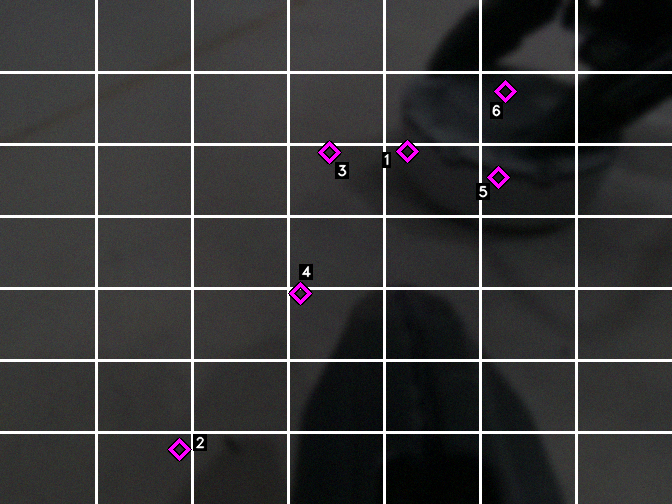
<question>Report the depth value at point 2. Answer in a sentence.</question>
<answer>The camera sees point 2 at a depth of 128 millimeters.</answer>
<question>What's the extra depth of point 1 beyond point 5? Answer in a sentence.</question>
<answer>Measured from the camera, point 1 sits behind point 5 by 30 millimeters.</answer>
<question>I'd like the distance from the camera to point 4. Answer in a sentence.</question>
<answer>The depth of point 4 is 172 millimeters.</answer>
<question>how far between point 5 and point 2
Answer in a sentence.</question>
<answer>The 3D distance between point 5 and point 2 comes to 143 millimeters.</answer>
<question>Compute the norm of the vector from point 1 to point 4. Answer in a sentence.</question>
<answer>The 3D distance between point 1 and point 4 comes to 86 millimeters.</answer>
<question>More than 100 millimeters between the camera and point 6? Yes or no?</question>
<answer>Yes</answer>
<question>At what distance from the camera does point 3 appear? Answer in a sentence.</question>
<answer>The distance from the camera to point 3 is 244 millimeters.</answer>
